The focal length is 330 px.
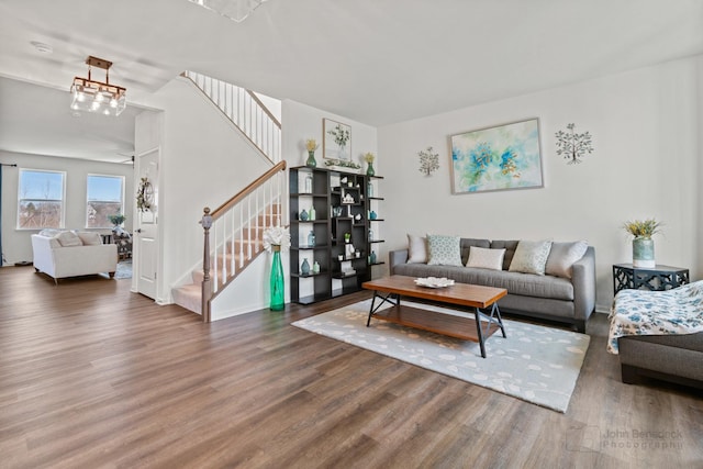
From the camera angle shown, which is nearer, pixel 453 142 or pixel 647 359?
pixel 647 359

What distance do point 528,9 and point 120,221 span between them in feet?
33.7

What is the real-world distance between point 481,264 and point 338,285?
2.11 metres

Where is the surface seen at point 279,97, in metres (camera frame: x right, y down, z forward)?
(-0.95, -1.81, 4.29)

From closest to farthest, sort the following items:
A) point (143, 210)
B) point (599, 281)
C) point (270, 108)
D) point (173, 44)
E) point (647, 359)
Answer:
point (647, 359) < point (173, 44) < point (599, 281) < point (143, 210) < point (270, 108)

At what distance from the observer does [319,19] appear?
255cm

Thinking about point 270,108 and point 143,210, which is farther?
point 270,108

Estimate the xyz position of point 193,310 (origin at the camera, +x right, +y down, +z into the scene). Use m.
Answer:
(-1.90, 0.91, 3.92)

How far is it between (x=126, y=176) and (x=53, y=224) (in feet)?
7.09

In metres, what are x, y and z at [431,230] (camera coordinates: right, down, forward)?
(1.25, -0.07, 5.11)

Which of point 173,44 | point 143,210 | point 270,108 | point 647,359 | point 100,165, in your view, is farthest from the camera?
point 100,165

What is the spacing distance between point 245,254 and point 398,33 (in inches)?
128

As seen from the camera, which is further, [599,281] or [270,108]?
[270,108]

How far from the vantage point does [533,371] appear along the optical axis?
230 centimetres

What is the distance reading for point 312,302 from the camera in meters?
4.30

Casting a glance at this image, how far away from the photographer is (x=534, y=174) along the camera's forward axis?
4.14 m

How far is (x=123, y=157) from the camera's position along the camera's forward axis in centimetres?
866

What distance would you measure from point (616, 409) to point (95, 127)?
808 cm

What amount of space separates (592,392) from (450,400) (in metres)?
0.91

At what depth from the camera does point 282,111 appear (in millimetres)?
4406

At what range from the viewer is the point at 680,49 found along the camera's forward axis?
3145 mm

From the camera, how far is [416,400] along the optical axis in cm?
197

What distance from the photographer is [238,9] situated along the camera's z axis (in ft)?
6.88
